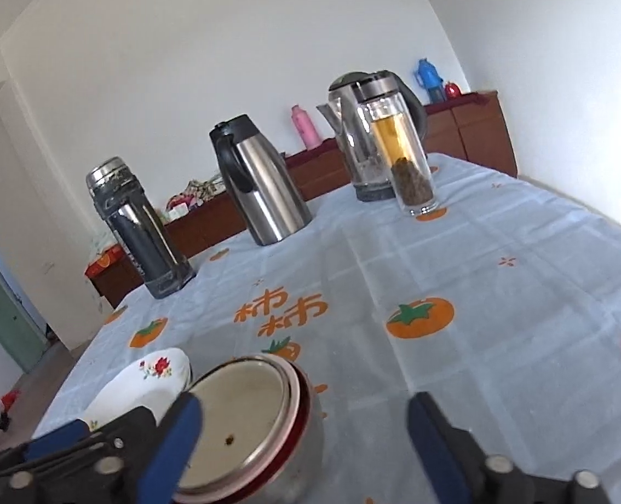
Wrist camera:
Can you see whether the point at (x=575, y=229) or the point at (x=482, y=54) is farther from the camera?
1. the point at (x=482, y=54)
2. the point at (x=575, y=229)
1
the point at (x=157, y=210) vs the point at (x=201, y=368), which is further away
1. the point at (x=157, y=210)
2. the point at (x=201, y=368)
1
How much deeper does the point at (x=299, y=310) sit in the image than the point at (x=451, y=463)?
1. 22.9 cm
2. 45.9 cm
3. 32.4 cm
3
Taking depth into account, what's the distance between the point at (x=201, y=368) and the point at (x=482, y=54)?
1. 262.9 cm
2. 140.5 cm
1
